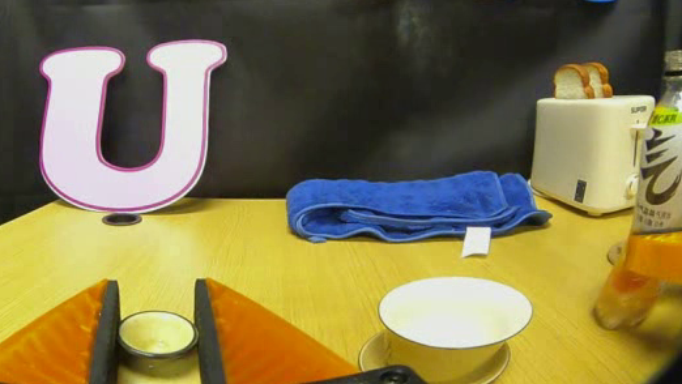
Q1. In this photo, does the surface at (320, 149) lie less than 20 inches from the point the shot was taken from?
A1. no

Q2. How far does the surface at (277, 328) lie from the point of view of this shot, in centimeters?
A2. 13.0

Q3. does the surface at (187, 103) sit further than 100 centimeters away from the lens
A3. no

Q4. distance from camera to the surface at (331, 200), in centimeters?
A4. 54.7

